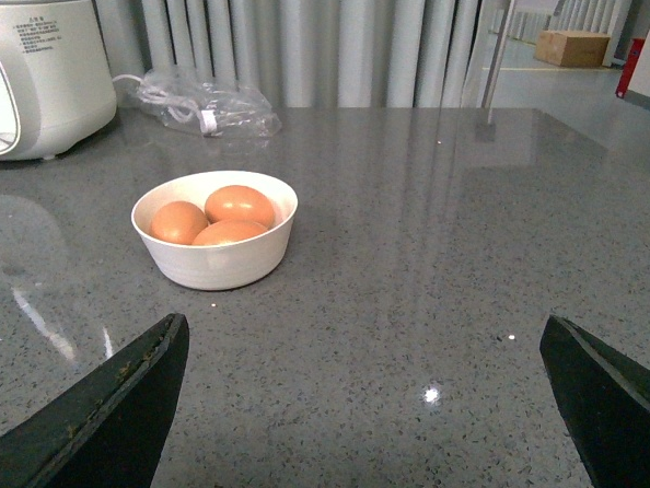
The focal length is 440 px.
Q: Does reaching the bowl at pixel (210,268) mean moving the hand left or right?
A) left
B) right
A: A) left
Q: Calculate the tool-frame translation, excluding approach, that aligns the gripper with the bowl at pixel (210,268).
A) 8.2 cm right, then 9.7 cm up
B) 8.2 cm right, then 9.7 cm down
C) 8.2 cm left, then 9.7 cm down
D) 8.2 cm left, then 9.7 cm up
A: C) 8.2 cm left, then 9.7 cm down
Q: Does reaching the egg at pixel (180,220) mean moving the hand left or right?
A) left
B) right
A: A) left
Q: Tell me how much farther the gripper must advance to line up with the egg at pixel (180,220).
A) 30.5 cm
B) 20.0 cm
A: B) 20.0 cm
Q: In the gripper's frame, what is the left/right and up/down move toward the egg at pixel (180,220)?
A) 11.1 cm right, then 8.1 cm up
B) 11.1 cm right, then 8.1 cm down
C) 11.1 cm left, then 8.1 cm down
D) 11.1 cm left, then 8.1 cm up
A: C) 11.1 cm left, then 8.1 cm down
